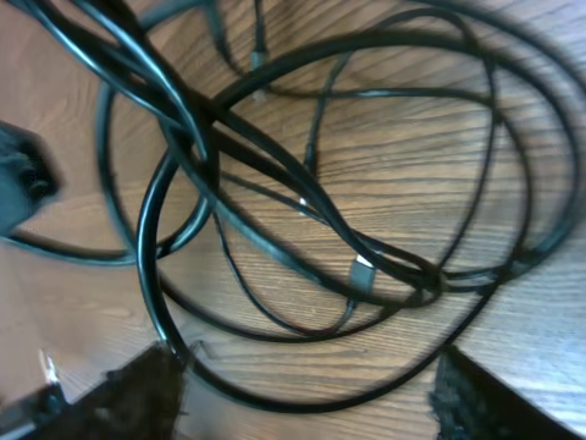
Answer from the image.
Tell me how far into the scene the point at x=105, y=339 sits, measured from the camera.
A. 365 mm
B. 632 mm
B

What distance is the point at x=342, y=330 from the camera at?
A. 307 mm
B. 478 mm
A

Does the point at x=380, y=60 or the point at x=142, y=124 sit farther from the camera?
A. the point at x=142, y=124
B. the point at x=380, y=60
A

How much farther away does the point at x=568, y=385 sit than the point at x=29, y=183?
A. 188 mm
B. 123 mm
B

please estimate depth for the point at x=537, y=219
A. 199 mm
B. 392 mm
A

